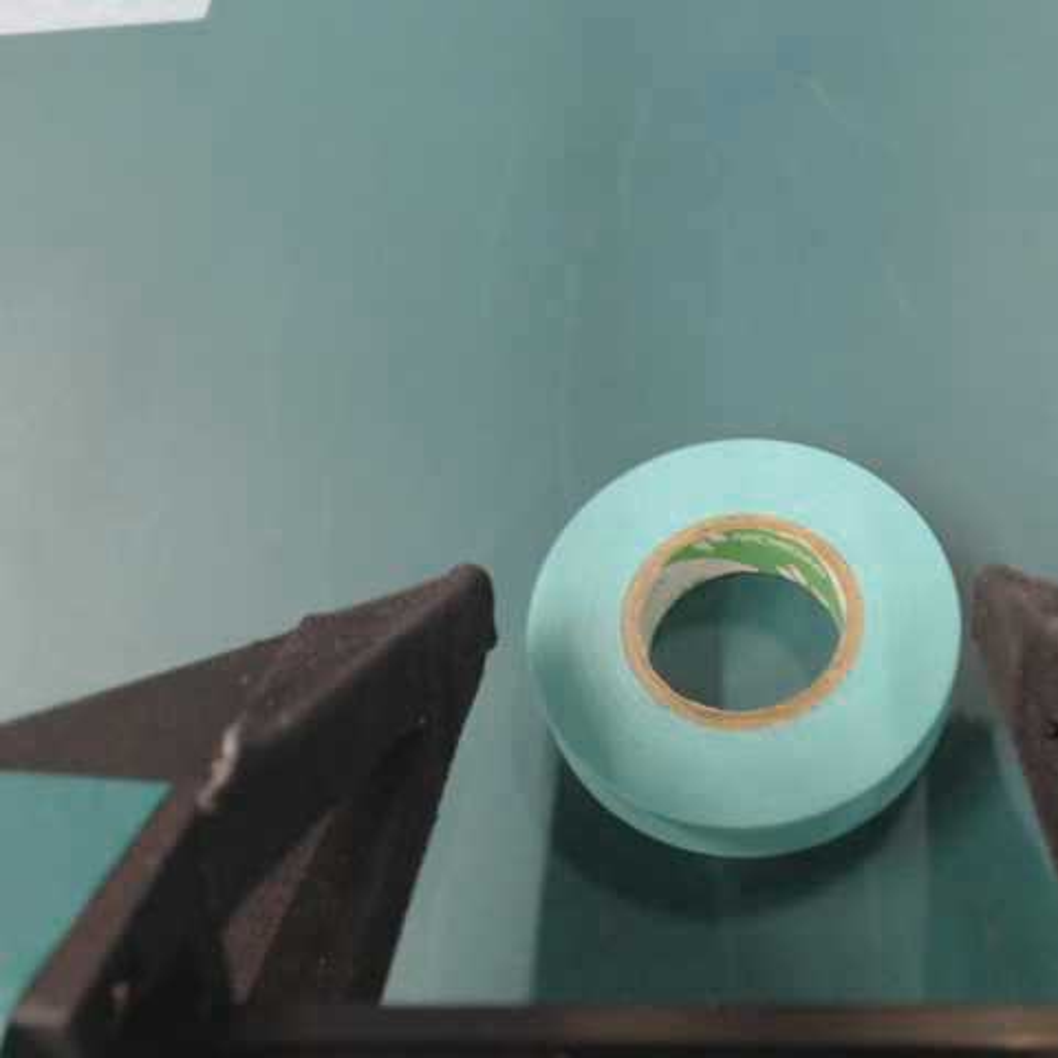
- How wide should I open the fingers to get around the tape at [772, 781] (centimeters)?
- about 5.2 centimetres
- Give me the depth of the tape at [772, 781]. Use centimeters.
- about 16.4 centimetres
